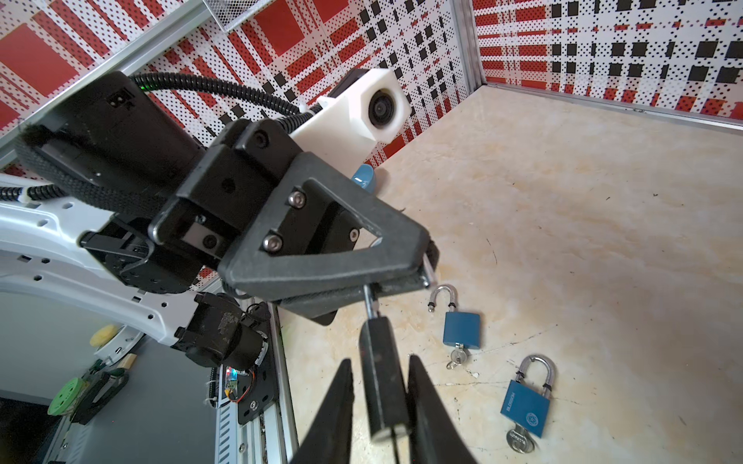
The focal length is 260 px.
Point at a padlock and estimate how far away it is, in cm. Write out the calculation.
Position in the image: (524, 408)
Edge pixels: (520, 425), (541, 355)
Apparent size = √((541 − 520)² + (425 − 355)²) = 73 px
Real size ≈ 7.2 cm
Depth = focal length × real size ÷ apparent size = 260 × 7.2 ÷ 73 = 25.6 cm
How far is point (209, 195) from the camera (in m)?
0.108
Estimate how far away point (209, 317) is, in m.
0.375
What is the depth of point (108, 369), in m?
0.627
